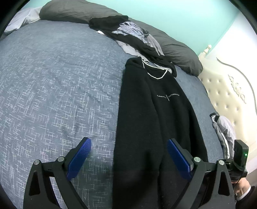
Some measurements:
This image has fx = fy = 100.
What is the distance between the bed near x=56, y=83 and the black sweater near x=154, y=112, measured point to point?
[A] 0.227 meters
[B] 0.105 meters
[A]
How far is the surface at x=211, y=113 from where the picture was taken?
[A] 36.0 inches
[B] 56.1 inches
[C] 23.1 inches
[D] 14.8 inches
[C]
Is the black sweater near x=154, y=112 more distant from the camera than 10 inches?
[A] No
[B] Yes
[A]
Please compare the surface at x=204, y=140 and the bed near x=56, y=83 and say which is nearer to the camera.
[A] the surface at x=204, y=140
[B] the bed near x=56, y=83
[B]
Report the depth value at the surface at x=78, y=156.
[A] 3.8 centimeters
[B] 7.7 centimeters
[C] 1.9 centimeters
[B]
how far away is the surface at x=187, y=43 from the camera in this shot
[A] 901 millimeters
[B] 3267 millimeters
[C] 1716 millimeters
[A]
